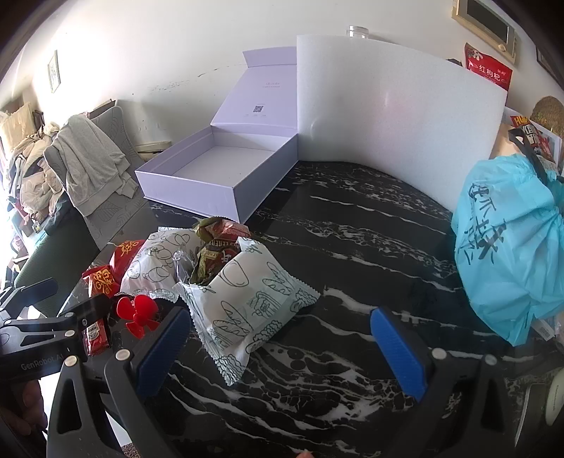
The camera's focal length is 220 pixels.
Can you tell how far pixel <304, 67> is from the camera?
264mm
Can you tell how far pixel <431, 336> is from the camera?
168mm
Can you tell how far pixel <236, 64> is from the camera?
530mm
Can you tell how far pixel <264, 214> is from the camera?
300mm
